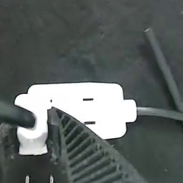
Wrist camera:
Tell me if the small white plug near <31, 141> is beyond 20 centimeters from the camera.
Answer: No
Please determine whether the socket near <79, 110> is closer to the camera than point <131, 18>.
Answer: Yes
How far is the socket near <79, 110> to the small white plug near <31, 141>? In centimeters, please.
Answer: 4.5 centimeters
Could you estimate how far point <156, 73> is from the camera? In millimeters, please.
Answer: 185 millimeters
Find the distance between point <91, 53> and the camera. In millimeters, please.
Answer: 182 millimeters
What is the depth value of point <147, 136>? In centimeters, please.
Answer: 18.0 centimeters
